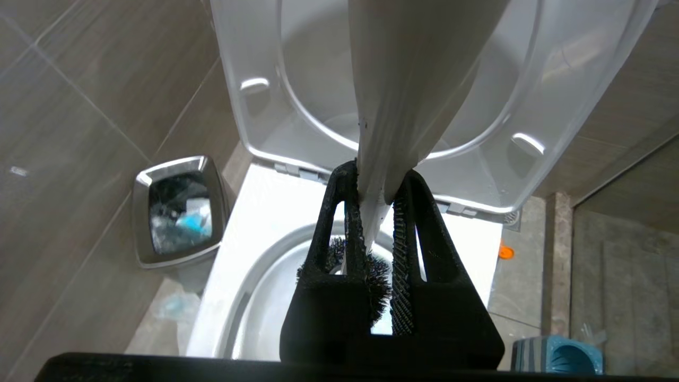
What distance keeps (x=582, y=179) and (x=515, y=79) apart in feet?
2.42

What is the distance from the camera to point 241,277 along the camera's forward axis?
0.49m

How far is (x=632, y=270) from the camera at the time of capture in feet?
2.89

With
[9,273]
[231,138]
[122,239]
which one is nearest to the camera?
[9,273]

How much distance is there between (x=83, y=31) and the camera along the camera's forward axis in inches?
20.89

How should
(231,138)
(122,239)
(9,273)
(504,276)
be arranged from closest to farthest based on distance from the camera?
(9,273)
(122,239)
(504,276)
(231,138)

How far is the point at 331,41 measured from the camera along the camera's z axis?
0.32 m

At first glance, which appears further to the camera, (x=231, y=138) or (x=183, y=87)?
(x=231, y=138)

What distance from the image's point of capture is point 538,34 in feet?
0.86

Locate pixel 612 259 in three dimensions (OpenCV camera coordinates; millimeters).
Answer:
(720, 183, 896)

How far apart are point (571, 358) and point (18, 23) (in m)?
1.06

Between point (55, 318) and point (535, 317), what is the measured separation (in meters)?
1.04

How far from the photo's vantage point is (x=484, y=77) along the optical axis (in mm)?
310

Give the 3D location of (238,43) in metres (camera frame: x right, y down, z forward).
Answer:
(-0.107, -0.154, 0.355)

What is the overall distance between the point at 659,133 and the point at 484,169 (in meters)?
0.53

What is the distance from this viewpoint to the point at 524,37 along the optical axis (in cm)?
26.7

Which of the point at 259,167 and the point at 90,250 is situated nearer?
the point at 259,167

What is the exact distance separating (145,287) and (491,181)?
2.771 feet

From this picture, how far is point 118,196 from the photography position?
0.69 meters

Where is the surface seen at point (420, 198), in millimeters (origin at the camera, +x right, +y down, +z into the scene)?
(26, 2, 113)

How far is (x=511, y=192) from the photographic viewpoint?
0.44 metres

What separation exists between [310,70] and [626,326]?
3.183 feet

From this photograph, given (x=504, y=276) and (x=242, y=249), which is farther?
(x=504, y=276)
